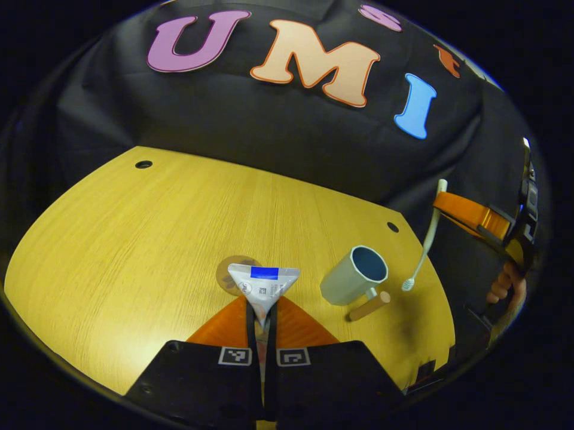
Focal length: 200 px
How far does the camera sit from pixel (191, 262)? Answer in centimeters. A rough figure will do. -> 28 cm
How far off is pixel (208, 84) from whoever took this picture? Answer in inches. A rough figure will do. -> 15 in
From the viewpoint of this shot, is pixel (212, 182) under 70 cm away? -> Yes
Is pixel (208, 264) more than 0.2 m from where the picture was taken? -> Yes
